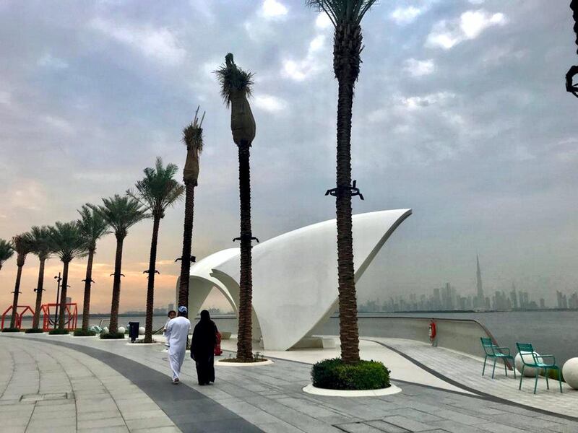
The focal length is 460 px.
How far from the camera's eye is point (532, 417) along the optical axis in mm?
6047

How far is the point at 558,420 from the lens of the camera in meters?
5.87

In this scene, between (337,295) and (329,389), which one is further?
(337,295)

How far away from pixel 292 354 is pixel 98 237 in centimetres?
2432

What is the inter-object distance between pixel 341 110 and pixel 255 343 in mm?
15138

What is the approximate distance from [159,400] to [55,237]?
3593cm

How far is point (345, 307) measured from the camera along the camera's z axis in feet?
29.4

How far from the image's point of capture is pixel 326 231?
69.7 ft

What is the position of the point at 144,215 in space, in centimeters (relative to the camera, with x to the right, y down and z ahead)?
(-993, -7, 3181)

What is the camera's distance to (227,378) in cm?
1017

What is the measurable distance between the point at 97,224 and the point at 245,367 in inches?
1067

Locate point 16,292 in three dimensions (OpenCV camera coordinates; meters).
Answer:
(-26.19, 7.34, 44.44)

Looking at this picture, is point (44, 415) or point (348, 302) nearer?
point (44, 415)

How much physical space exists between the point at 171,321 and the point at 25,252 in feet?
141

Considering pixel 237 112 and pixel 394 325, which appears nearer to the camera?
pixel 237 112

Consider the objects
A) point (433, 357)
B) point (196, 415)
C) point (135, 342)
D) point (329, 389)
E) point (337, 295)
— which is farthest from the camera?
point (135, 342)

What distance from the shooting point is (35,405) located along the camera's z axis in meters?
7.13

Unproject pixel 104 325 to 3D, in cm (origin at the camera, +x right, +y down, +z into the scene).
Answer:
(-1692, 1003, 4231)

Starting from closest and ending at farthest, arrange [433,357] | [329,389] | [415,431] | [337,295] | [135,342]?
[415,431], [329,389], [433,357], [337,295], [135,342]

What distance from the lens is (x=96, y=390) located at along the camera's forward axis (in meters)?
8.73

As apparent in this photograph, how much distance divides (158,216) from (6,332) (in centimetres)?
2675

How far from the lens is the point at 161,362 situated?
1405 cm

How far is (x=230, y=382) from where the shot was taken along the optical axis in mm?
9500
